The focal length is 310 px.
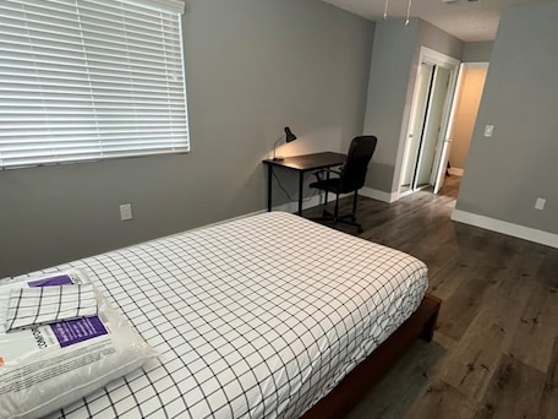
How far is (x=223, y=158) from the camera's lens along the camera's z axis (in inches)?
121

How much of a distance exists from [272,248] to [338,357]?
29.2 inches

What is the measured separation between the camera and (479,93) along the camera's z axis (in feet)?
18.9

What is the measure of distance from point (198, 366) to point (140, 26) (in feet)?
7.92

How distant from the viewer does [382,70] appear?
4.13 m

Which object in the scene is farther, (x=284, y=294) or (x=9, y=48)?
(x=9, y=48)

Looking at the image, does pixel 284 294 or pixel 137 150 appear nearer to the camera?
pixel 284 294

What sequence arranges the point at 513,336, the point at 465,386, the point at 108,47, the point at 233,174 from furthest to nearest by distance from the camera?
the point at 233,174 > the point at 108,47 > the point at 513,336 > the point at 465,386

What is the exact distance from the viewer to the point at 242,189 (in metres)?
3.31

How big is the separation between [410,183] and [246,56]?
10.5 ft

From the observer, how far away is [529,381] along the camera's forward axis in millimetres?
1542

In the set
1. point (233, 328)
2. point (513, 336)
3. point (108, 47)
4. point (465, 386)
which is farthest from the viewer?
point (108, 47)

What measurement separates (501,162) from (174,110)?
3.47 m

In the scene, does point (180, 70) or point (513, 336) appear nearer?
point (513, 336)

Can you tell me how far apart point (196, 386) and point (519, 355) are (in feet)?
6.20

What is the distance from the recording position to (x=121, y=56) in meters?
2.37

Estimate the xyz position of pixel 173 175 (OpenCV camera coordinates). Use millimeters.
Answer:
(-902, -286, 2819)

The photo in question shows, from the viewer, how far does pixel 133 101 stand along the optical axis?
249cm

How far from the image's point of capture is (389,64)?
4037mm

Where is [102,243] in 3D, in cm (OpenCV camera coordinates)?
(-136, 27, 256)

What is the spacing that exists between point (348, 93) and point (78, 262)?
3.63 metres

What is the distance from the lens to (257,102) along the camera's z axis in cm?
318

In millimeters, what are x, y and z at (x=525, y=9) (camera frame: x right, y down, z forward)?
(2464, -1985, 2959)
